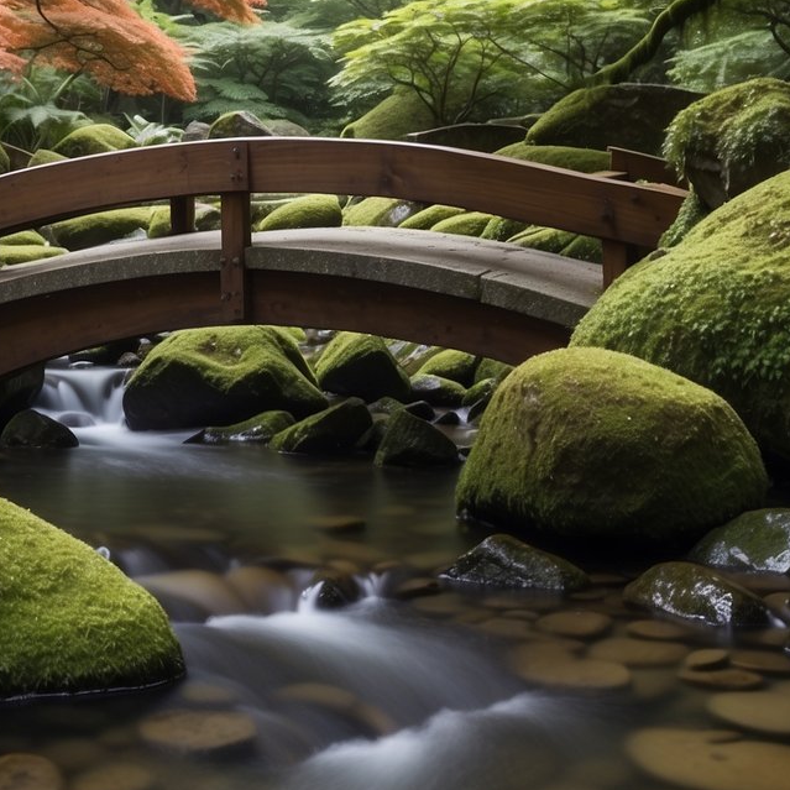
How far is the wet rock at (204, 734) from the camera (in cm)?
341.6
